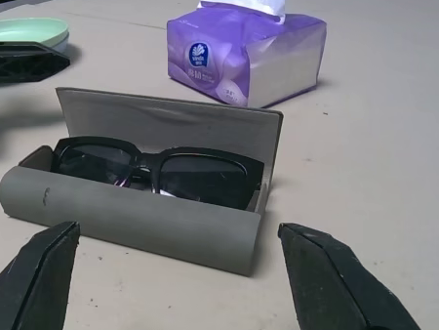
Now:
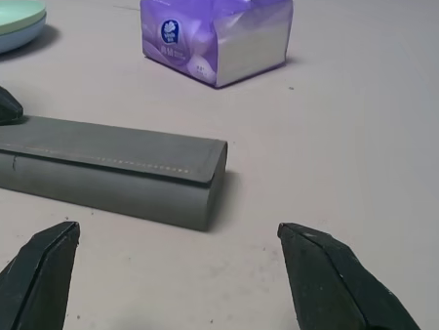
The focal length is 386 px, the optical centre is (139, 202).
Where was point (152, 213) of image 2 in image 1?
[192, 253]
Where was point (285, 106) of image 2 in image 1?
[321, 133]
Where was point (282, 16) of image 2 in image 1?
[315, 38]
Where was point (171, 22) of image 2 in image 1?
[200, 46]
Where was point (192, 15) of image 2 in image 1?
[222, 38]
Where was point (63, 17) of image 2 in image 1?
[86, 36]
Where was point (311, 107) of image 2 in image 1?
[348, 135]
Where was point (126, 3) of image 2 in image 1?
[147, 21]
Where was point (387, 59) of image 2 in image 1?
[423, 81]
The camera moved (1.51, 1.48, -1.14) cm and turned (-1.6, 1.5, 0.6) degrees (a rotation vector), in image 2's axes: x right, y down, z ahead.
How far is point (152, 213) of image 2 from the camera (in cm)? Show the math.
In image 1: (192, 253)
Lens distortion: small
Corrected for the turn = (192, 253) rotated by (1.6, -1.5, -0.6) degrees = (182, 241)
Shift in x = 182 − 152 = 30 px
Pixels from centre = 182 − 139 = 43 px
Depth = (focal length × move right − pixels from centre × move ahead) ÷ shift = (386 × 1.51 − 43 × (-1.14)) ÷ 30 = (582.86 − (-49.02)) ÷ 30 = 631.88 ÷ 30 = 21.1 cm
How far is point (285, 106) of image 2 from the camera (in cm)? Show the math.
In image 1: (321, 133)
Lens distortion: small
Corrected for the turn = (321, 133) rotated by (1.6, -1.5, -0.6) degrees = (309, 121)
Shift in x = 309 − 285 = 24 px
Pixels from centre = 309 − 139 = 170 px
Depth = (focal length × move right − pixels from centre × move ahead) ÷ shift = (386 × 1.51 − 170 × (-1.14)) ÷ 24 = (582.86 − (-193.8)) ÷ 24 = 776.66 ÷ 24 = 32.4 cm
